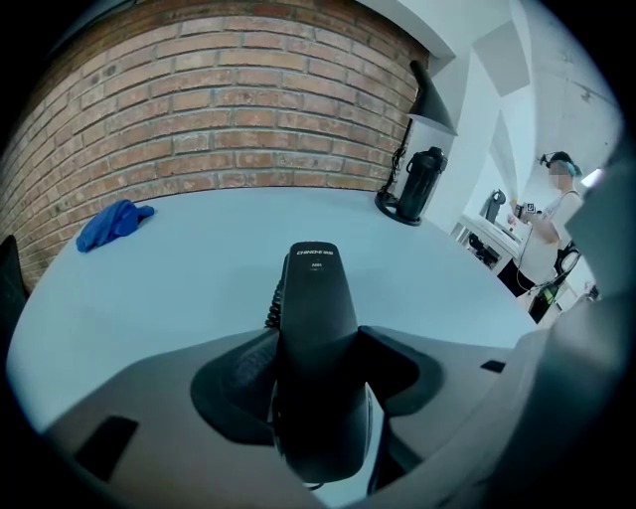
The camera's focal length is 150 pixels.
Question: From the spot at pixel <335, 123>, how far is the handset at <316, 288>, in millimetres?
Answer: 530

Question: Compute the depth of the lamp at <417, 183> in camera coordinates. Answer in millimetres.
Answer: 334

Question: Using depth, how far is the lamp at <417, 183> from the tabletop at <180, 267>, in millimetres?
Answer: 536

